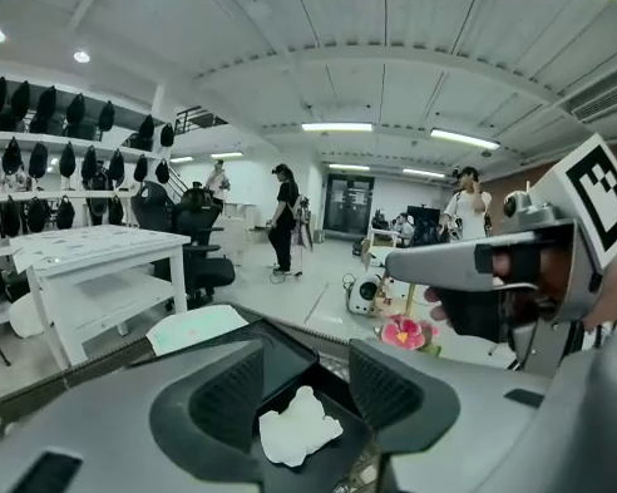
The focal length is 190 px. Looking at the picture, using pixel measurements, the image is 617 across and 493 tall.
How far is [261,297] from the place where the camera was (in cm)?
204.7

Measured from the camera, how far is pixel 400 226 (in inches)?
173.26

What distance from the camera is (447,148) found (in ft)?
11.197

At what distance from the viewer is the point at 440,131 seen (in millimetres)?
2371

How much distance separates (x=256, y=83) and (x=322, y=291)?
10.778 feet

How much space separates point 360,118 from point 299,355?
160.53 inches

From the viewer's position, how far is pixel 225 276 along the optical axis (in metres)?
1.253

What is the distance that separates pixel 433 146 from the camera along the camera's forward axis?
3524mm

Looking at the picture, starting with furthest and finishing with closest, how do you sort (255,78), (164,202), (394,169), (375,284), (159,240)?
(394,169) → (255,78) → (375,284) → (164,202) → (159,240)

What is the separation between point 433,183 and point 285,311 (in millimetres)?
5665

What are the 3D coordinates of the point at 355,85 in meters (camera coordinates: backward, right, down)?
(-2.252, 0.694, -2.355)

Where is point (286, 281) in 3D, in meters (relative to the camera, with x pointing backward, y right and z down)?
(-2.590, -0.303, 0.488)

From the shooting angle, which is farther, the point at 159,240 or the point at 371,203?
the point at 371,203

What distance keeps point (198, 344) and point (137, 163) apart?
82.55 inches

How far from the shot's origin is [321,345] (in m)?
0.405

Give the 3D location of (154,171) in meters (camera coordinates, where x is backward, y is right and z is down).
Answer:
(-1.628, -1.649, -0.813)

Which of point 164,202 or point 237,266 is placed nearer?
point 164,202

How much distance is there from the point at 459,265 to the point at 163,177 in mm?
2419

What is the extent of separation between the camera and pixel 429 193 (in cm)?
502.6

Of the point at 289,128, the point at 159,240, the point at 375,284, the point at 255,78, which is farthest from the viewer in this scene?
the point at 289,128

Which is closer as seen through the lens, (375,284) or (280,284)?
(375,284)

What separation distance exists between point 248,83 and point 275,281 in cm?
308.5

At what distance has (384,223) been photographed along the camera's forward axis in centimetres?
437.3
